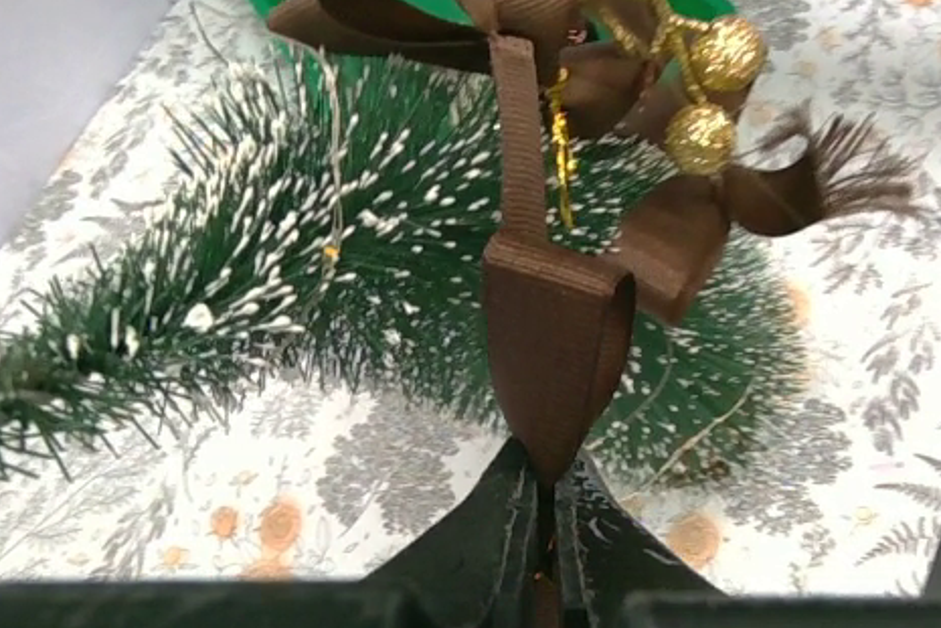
**Which side of the frame, right or left, would you cut away to lose the brown bow while keeping the gold glitter ball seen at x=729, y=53?**
Left.

**Seen from the camera, is the motion right or left when the hand shifts sideways from where the brown bow is to where the gold glitter ball is?**
Right.

